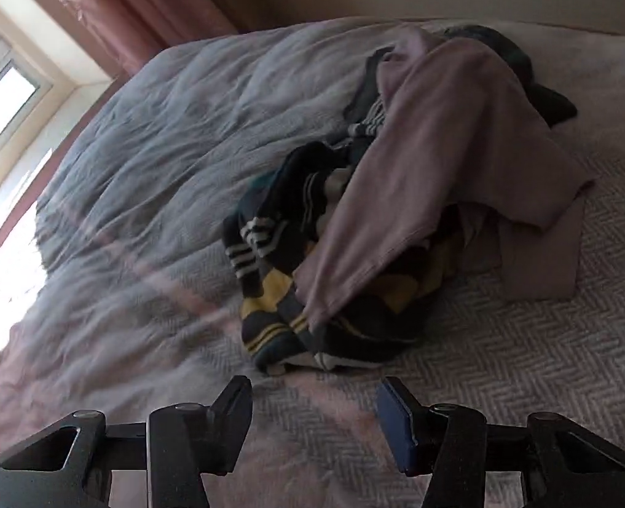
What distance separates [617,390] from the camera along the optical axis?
0.795 ft

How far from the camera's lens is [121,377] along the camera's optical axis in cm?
57.9

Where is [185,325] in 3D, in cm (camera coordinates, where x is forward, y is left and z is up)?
(56.6, 16.2, -9.0)

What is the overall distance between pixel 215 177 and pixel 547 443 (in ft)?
2.186

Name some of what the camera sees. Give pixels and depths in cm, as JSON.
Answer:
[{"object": "mauve garment", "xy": [445, 147], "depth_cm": 35.2}]

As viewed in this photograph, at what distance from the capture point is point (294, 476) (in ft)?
1.258

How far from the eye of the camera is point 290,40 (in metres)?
0.769

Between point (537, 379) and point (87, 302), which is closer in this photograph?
point (537, 379)

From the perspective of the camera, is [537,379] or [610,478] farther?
[537,379]

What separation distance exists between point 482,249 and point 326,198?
0.507 feet

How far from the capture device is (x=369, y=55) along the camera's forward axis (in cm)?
62.2

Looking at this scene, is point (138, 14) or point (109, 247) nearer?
point (109, 247)

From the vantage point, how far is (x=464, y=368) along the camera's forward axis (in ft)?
1.064

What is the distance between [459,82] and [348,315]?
22.7cm

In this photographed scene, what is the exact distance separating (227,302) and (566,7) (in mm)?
1312

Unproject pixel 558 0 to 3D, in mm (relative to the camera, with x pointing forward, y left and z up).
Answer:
(1096, -735, 775)

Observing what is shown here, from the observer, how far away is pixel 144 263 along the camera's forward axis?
26.88 inches

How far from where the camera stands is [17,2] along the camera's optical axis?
52.65 inches
